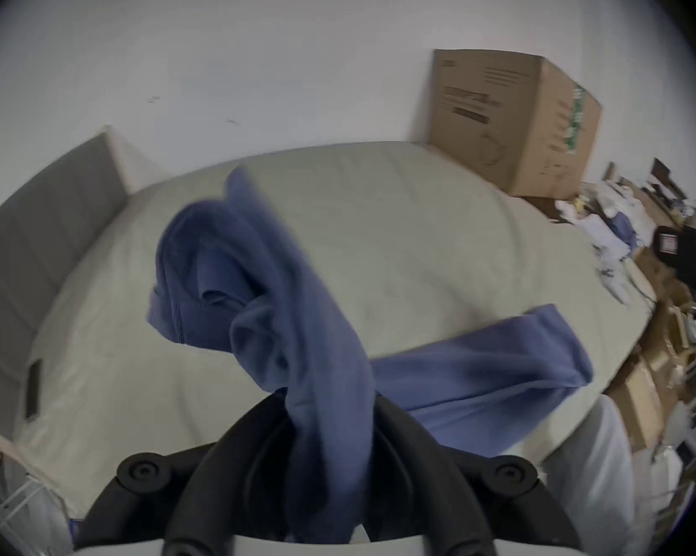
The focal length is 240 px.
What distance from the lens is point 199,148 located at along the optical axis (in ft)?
2.666

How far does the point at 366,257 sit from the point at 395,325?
147 mm

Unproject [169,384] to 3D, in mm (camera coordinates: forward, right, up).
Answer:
(243, -241, -148)

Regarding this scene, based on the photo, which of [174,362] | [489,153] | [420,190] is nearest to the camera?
[174,362]

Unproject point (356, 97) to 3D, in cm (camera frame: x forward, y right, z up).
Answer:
(85.7, 5.4, 79.3)

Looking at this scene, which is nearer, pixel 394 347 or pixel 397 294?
pixel 394 347

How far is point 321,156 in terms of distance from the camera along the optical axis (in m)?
0.836

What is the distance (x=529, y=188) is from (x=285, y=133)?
999 millimetres

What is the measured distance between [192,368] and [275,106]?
1.007 metres

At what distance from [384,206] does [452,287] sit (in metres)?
0.270

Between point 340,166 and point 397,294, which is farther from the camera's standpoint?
point 340,166

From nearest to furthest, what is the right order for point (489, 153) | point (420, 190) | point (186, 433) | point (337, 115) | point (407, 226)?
point (186, 433), point (407, 226), point (420, 190), point (489, 153), point (337, 115)

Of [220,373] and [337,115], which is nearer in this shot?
[220,373]

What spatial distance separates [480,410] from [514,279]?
28.6cm

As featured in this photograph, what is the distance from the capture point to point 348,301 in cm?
35.4

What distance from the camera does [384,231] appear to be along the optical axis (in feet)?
1.577

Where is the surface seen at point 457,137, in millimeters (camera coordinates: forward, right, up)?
(842, 478, 595)

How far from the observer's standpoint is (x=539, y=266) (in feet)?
1.385

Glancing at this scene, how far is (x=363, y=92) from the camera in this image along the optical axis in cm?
84.5

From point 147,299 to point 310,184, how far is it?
0.510 m

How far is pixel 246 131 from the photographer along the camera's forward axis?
2.747ft

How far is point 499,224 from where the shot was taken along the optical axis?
0.524 meters

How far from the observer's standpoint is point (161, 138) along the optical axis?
70.7 centimetres
